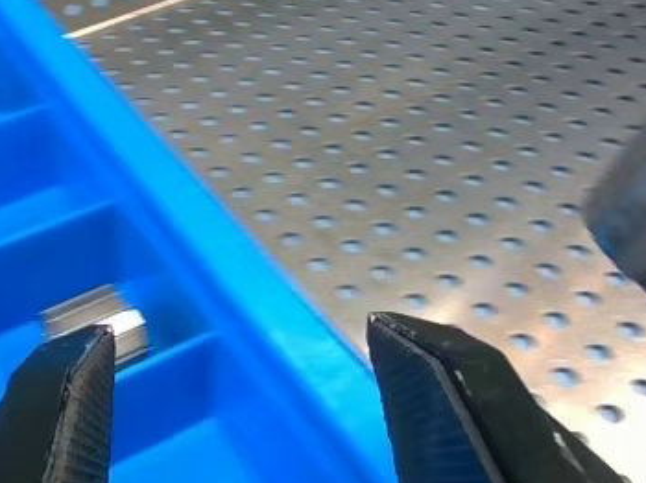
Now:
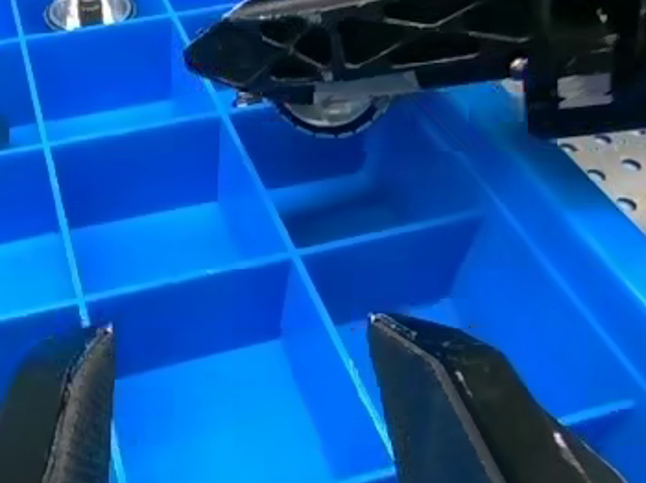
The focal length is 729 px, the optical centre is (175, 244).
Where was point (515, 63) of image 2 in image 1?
moved
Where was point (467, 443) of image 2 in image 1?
on the gripper
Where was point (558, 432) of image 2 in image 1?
on the gripper
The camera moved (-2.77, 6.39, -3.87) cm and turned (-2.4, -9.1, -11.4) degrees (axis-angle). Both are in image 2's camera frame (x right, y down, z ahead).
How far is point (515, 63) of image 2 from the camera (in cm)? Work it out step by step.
In image 1: it moved, so can't triangulate
Depth by eye ≈ 14.9 cm
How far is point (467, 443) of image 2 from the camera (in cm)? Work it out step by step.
In image 1: it moves with the camera, so can't triangulate
Depth by eye ≈ 7.0 cm
